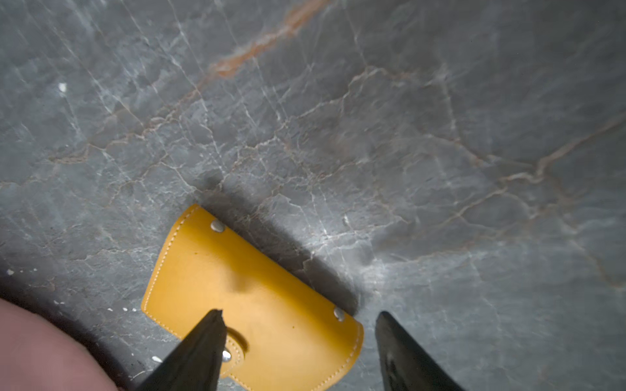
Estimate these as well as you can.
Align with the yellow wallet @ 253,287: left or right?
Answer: Looks like left.
